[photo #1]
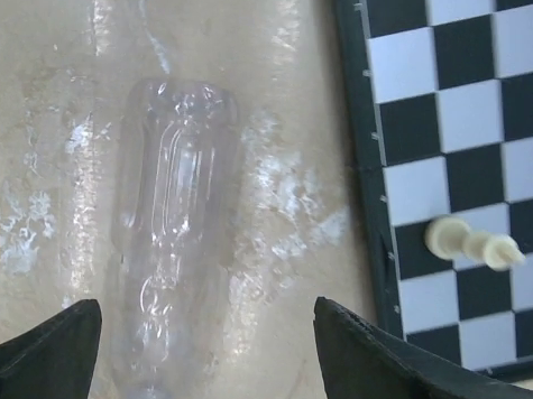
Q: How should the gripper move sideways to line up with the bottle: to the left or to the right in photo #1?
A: left
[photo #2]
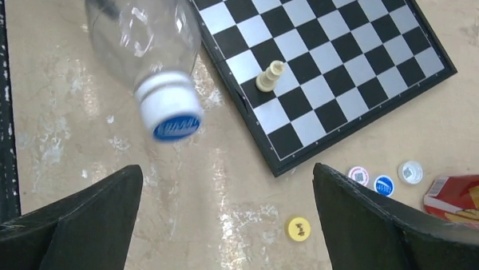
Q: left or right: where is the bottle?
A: left
